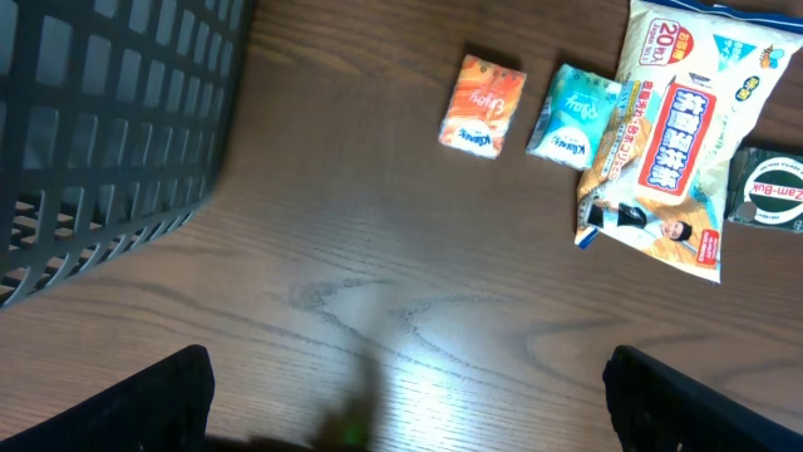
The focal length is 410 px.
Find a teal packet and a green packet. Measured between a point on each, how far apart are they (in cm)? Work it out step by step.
Teal packet: at (584, 94), depth ≈ 32.5 cm
Green packet: at (765, 190), depth ≈ 33.7 cm
Offset in the image plane ≈ 17.5 cm
Depth offset = 33.7 − 32.5 = 1.2 cm
Straight-line distance = √(offset in the image plane² + depth offset²) = √(17.5² + 1.2²) = 17.5 cm
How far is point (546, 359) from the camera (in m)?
0.389
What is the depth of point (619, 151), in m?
0.326
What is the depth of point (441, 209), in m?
0.375
